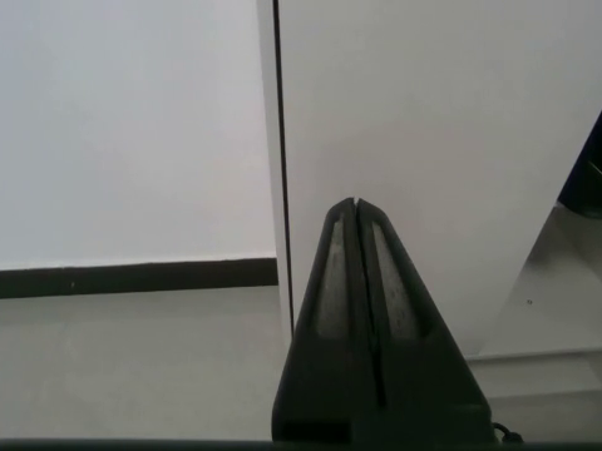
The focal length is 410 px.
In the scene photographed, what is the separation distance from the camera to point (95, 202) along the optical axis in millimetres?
692

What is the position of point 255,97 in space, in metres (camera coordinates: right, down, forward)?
(-0.064, -0.181, 0.585)

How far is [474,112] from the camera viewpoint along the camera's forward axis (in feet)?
0.967

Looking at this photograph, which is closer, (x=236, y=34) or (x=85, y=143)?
(x=236, y=34)

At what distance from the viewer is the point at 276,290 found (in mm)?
816

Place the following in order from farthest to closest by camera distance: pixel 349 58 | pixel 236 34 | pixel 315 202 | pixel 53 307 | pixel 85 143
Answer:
pixel 53 307, pixel 85 143, pixel 236 34, pixel 315 202, pixel 349 58

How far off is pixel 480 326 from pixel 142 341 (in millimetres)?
568

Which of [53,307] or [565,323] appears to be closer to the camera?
[565,323]

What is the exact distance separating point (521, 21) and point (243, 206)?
1.715 ft

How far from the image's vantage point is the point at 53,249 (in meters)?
0.755

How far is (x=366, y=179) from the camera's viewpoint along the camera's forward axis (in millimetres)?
325

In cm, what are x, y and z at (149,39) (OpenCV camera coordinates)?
(-19.0, -23.5, 53.1)

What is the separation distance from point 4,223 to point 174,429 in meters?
0.446

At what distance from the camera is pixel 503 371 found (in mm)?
668

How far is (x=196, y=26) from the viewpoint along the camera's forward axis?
0.524 metres

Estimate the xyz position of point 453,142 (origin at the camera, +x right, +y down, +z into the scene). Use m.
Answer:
(0.117, -0.064, 0.310)

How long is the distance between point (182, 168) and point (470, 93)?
18.95 inches

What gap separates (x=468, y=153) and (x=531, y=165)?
0.205ft

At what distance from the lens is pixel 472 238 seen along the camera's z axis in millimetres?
384

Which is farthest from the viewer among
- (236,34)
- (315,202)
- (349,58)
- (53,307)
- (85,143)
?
(53,307)

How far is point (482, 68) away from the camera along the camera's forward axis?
0.273m

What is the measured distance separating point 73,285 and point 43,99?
36.5 cm

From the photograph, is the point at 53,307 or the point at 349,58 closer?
the point at 349,58
